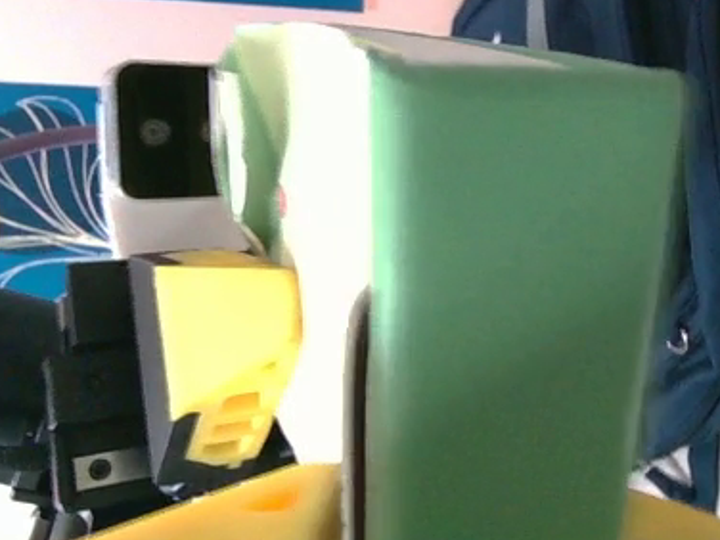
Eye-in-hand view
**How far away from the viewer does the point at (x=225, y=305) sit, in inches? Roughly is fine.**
The camera is 6 in from the point at (x=225, y=305).

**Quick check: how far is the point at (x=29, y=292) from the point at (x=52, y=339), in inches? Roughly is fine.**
About 23 in apart.

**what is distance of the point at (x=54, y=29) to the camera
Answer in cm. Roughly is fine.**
The camera is 85 cm from the point at (x=54, y=29).

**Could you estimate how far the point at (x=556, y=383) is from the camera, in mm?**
Its depth is about 53 mm.

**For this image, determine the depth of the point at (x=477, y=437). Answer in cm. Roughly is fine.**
Estimated at 5 cm.

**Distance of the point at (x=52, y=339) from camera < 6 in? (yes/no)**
No.

